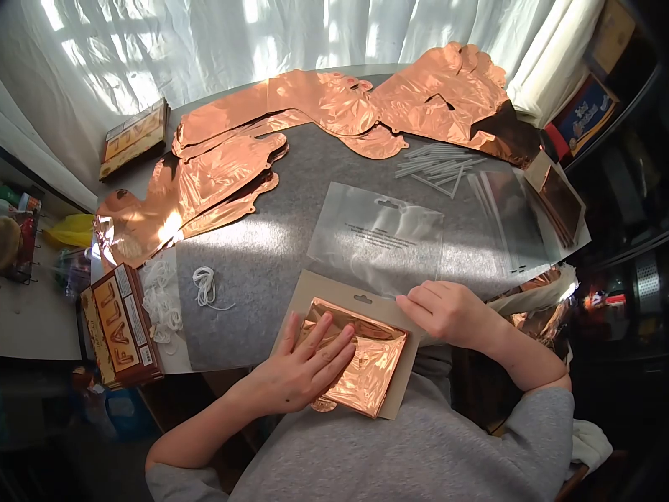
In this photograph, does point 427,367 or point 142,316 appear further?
point 427,367

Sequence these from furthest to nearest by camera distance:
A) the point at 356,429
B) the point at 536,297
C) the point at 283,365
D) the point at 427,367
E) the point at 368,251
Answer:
1. the point at 536,297
2. the point at 427,367
3. the point at 368,251
4. the point at 283,365
5. the point at 356,429

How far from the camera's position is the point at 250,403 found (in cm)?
27.2

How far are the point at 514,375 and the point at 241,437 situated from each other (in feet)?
2.303

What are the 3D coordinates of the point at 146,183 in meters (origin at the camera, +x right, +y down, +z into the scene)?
(-0.389, -0.142, 0.417)

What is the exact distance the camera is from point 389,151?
0.439m

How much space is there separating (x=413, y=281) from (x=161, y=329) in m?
0.415

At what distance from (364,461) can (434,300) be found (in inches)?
8.20

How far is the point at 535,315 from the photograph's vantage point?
599 mm

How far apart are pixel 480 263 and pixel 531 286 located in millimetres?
468

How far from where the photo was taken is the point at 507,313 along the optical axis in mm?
621

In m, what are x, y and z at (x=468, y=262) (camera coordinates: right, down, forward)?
(0.224, 0.020, 0.388)

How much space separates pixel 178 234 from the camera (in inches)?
15.08

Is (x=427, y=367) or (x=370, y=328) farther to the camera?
(x=427, y=367)

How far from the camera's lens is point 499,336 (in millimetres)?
278

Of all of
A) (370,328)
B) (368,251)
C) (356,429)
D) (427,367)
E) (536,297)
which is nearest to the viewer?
(356,429)

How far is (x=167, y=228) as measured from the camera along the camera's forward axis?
0.386 meters

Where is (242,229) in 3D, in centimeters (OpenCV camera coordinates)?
(-14.6, -3.4, 38.9)

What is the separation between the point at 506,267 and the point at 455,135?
0.922 feet

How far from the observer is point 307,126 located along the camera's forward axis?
45.0 centimetres

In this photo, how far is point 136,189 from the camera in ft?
1.360

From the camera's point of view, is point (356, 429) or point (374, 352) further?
point (374, 352)

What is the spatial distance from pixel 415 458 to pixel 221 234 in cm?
41.4
